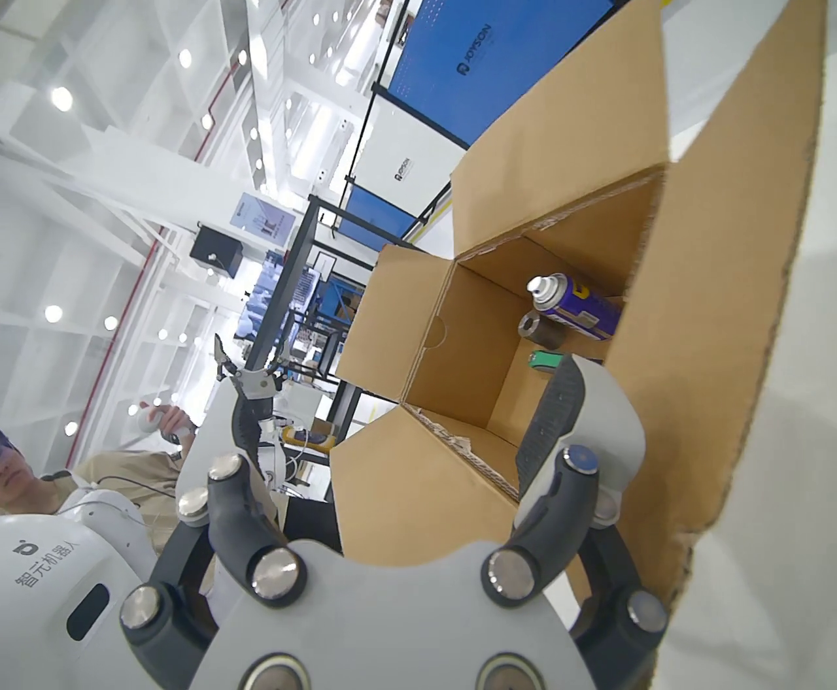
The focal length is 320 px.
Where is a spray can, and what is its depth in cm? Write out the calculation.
Position in the image: (559, 298)
Opposite edges: (563, 322), (582, 285)
Size in pixels = sqrt((582 - 563)**2 + (322 - 285)**2) = 42 px
Actual size ~ 4.4 cm
Depth = focal length * actual size / size in pixels = 320 * 4.4 / 42 = 33.5 cm
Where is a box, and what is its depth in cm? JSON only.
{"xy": [571, 185], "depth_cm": 25.5}
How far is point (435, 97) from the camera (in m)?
2.417
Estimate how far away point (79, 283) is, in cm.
372.0
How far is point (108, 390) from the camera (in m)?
4.375
